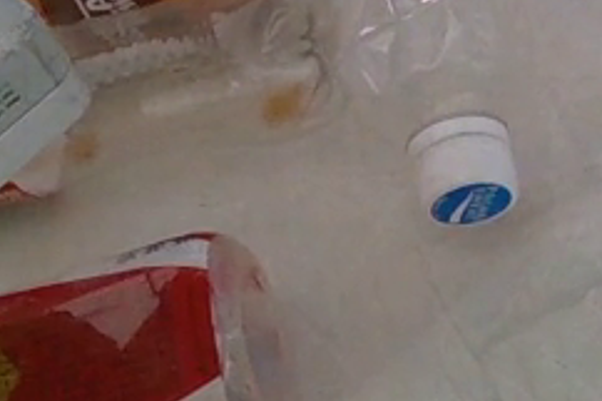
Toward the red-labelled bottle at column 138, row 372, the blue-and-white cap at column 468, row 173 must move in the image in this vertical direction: down.
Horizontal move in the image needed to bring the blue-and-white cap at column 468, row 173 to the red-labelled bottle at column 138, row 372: left.
